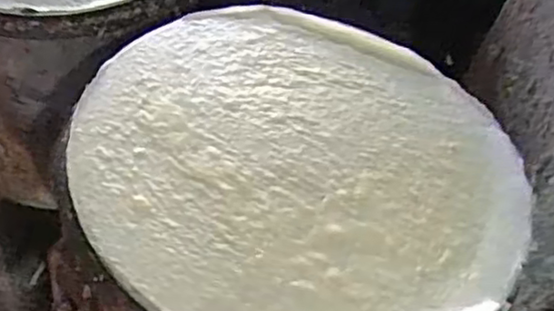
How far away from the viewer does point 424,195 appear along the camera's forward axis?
24.01 inches

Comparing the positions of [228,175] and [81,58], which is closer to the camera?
[228,175]

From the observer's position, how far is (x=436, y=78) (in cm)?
70.4

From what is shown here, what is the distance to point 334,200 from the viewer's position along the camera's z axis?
0.58 m

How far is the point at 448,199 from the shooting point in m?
0.61

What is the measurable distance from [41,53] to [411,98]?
392 mm

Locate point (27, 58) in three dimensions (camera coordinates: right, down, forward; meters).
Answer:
(-0.281, -0.110, 0.735)

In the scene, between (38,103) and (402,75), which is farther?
(38,103)

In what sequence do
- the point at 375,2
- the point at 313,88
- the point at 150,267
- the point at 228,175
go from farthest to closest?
the point at 375,2 > the point at 313,88 > the point at 228,175 > the point at 150,267

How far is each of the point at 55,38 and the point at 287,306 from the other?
378 mm

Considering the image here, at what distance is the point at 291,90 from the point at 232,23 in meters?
0.11

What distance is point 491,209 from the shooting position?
61.1cm

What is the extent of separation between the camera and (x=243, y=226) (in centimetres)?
54.9

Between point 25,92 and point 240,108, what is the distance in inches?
12.59

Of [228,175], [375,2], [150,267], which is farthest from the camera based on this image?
[375,2]

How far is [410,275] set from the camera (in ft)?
1.82

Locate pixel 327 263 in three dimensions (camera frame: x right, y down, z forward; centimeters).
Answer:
(3.7, 8.4, 54.5)

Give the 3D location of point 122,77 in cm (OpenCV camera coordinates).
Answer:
(-14.7, -7.4, 63.1)

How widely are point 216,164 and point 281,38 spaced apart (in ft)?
0.61

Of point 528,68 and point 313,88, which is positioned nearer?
point 313,88

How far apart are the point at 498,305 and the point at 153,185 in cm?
27.9

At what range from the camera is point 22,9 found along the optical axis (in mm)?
676

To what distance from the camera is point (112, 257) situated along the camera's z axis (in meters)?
0.52
